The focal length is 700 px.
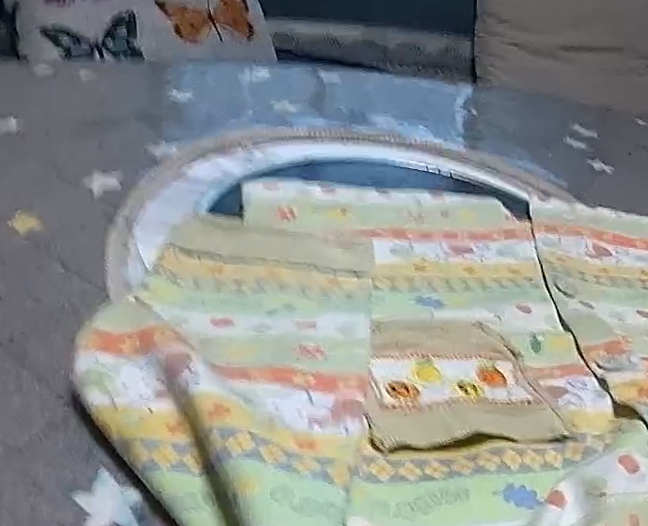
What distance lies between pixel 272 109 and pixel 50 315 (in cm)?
29.7

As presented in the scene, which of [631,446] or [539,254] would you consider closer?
[631,446]

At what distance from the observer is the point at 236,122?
49.9 cm

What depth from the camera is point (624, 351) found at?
0.29 meters

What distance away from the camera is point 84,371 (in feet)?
0.76

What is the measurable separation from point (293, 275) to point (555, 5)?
5.941ft

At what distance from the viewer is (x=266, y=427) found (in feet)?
0.70

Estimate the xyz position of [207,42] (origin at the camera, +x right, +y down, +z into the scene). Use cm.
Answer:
(-26.6, -54.1, 160.0)

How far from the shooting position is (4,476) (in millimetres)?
201

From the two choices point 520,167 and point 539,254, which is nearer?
point 539,254

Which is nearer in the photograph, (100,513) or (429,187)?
(100,513)

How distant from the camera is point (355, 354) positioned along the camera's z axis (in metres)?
0.27

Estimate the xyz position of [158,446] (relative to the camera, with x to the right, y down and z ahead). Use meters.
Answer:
(-0.052, 0.057, 0.207)

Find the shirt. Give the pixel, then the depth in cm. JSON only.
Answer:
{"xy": [497, 367], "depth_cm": 28.0}

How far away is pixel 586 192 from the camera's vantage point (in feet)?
1.57

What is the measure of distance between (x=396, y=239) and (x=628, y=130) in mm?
409

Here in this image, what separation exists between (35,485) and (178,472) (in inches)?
1.92

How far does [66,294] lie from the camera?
0.29 m
